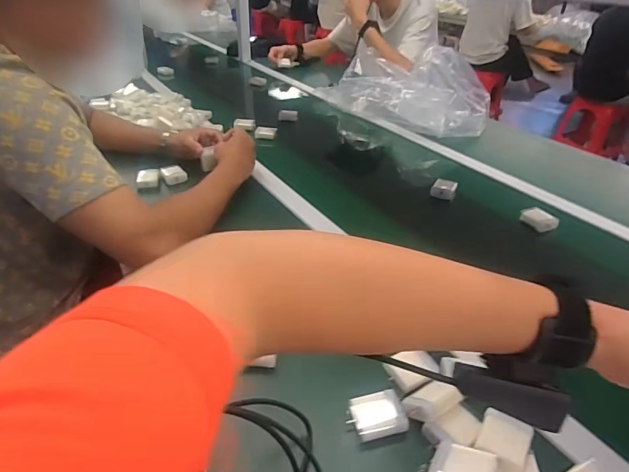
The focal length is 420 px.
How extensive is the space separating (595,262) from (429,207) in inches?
11.64

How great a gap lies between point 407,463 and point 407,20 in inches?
65.25

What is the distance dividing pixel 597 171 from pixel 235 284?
3.632ft

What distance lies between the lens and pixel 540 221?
2.433ft

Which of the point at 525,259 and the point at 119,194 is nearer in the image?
the point at 119,194

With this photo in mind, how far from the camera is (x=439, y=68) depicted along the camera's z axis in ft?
3.96

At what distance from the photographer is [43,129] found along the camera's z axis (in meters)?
0.53

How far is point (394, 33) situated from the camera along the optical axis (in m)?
1.74

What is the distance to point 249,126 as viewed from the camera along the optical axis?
3.641ft

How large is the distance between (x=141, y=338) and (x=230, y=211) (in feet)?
2.13

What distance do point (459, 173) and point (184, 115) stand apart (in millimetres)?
714

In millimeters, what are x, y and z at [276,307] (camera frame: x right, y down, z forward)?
(-19, 36, 212)

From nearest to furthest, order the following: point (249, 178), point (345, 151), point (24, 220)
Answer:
1. point (24, 220)
2. point (249, 178)
3. point (345, 151)

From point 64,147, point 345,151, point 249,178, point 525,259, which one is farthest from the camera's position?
point 345,151

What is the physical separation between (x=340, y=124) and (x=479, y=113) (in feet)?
1.35

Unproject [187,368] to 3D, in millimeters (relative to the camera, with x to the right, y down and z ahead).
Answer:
(-52, 54, 172)

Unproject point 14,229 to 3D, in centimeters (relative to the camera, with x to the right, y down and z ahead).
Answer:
(-44.6, -0.9, 62.7)

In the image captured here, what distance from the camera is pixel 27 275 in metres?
0.69

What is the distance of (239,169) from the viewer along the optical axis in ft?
2.52

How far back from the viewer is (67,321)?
17.5 centimetres

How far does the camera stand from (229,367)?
0.19m

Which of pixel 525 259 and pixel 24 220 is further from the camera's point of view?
pixel 525 259

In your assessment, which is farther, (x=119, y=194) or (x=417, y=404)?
(x=119, y=194)
